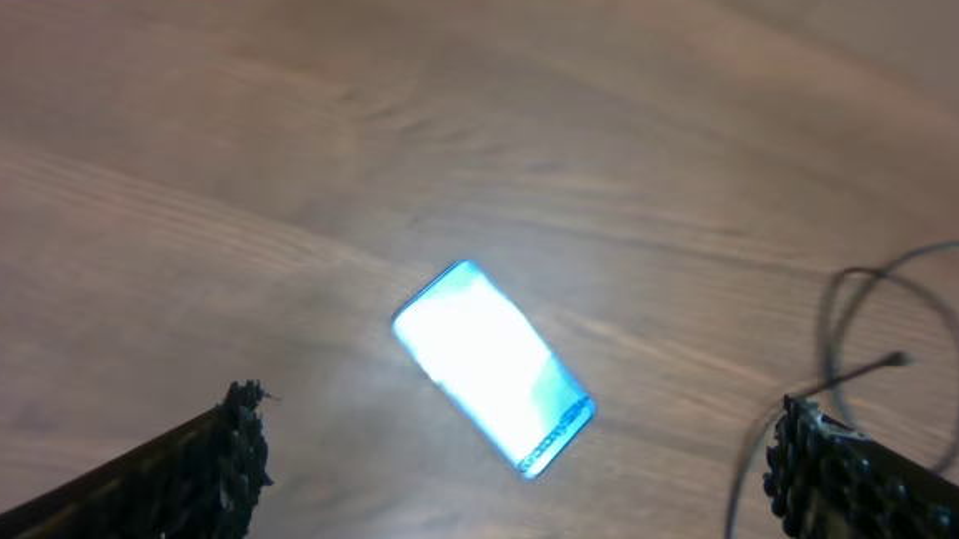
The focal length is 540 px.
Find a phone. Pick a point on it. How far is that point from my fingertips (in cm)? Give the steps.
Where the fingertips would meet: pixel (520, 431), depth ≈ 9.5 cm
Phone: pixel (481, 353), depth ≈ 40.4 cm
Ahead = object depth - fingertip depth = 40.4 - 9.5 = 30.9 cm
Right of the fingertips ≈ -3.2 cm
Down from the fingertips ≈ 5.1 cm
Distance = √(ahead² + right² + down²) = √(30.9² + (-3.2)² + 5.1²) = 31.5 cm
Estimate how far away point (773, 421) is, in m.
0.468
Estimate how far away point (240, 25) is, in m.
0.419
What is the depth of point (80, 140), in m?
0.369
